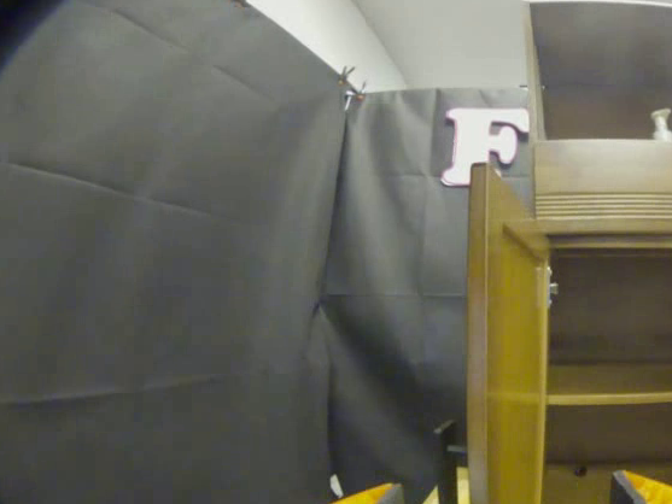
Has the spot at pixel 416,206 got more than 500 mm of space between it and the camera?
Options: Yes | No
Yes
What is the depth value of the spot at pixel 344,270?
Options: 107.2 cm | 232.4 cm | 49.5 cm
107.2 cm
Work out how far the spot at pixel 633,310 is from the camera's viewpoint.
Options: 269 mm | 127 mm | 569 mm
569 mm
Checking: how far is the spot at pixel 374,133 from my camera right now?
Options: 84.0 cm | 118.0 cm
118.0 cm
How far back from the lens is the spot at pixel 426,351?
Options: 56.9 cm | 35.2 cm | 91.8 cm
91.8 cm
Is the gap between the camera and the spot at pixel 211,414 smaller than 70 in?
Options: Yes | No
Yes
